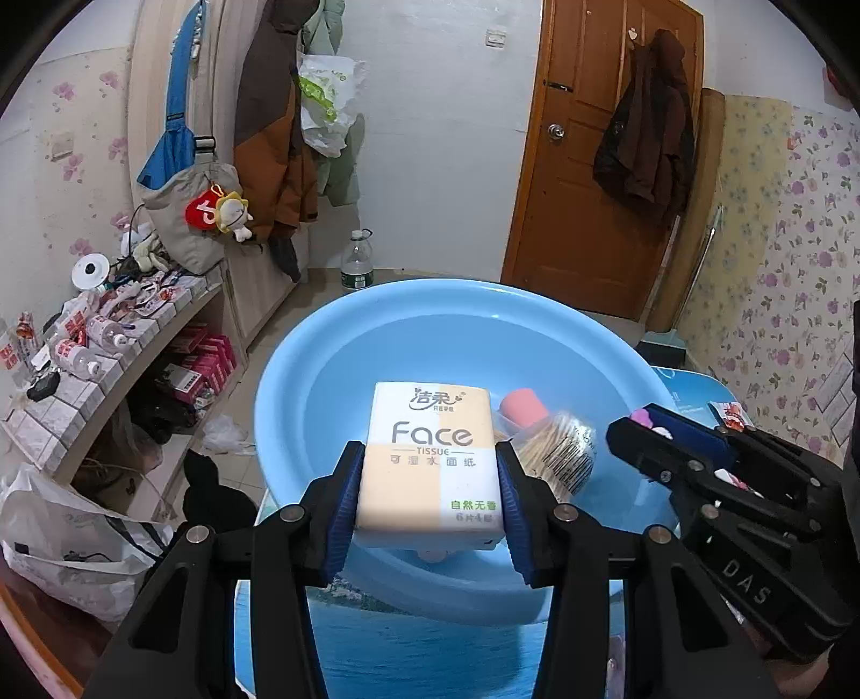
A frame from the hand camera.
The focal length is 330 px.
Find the distance between the square yellow-and-white Face tissue pack and the camera. No need to be exact. Use a full sentence. The square yellow-and-white Face tissue pack lies at roughly 0.10m from the camera.
How far away does the light blue plastic basin sit from the point where this was shot? No need to be exact. Use a full sentence. The depth of the light blue plastic basin is 0.28m.
Planning a pinch grasp: is the square yellow-and-white Face tissue pack narrower than the 0.02m finger gap? no
Could you work out the distance between the square yellow-and-white Face tissue pack seen at column 428, row 493 and the light blue plastic basin seen at column 497, row 338? No need to be exact. Use a full sentence. From the square yellow-and-white Face tissue pack seen at column 428, row 493 to the light blue plastic basin seen at column 497, row 338 it is 0.20m.
